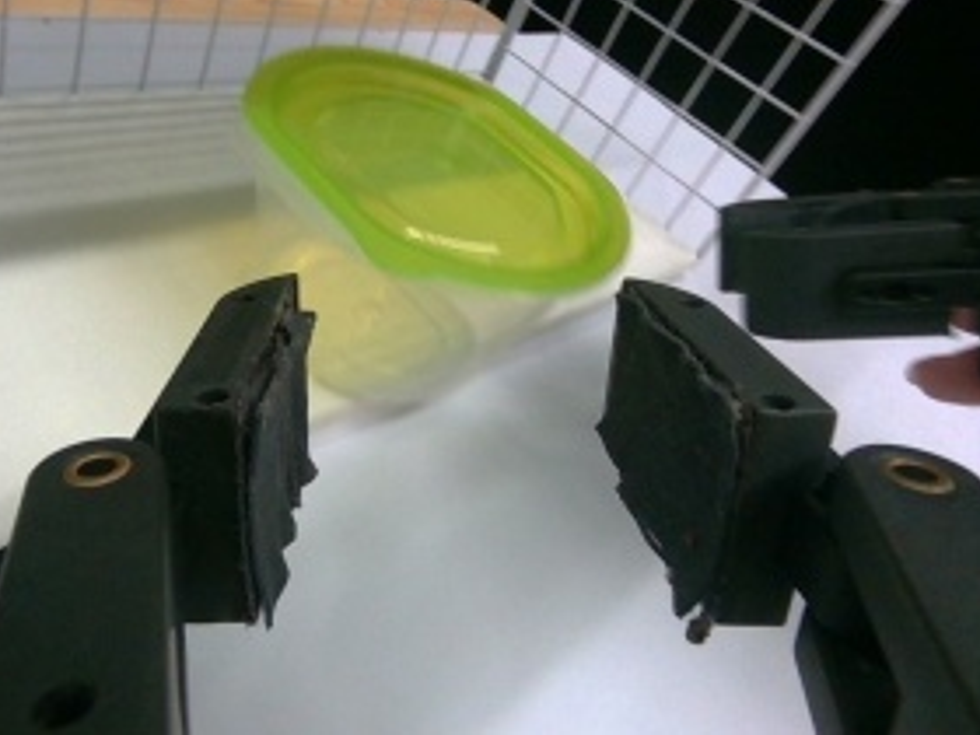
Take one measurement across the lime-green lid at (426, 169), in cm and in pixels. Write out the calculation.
Actual span ~ 9.7 cm
Endpoints: (280, 60), (580, 285)
Span in pixels = sqrt((580 - 280)**2 + (285 - 60)**2) = 375 px
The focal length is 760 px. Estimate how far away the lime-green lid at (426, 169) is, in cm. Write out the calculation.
Distance from the camera = focal length * actual span / span in pixels = 760 * 9.7 / 375 = 19.7 cm
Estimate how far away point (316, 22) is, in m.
0.401
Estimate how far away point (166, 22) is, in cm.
33.8
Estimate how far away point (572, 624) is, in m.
0.202
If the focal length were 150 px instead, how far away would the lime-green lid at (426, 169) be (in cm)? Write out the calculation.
Distance from the camera = focal length * actual span / span in pixels = 150 * 9.7 / 375 = 3.9 cm
